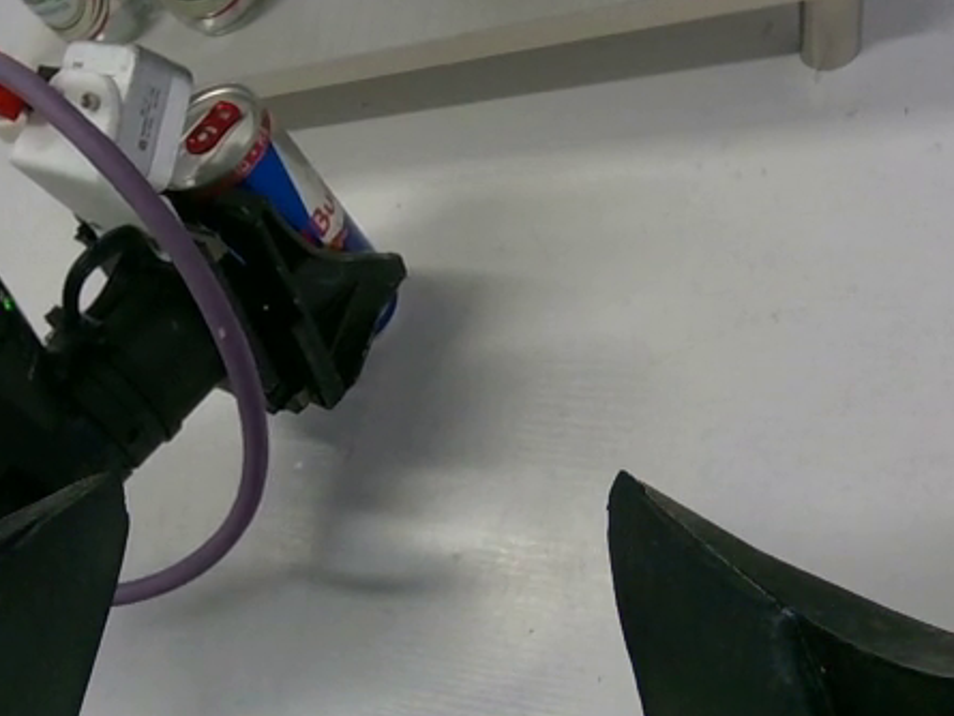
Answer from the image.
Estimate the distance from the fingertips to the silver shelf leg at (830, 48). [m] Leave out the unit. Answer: 0.332
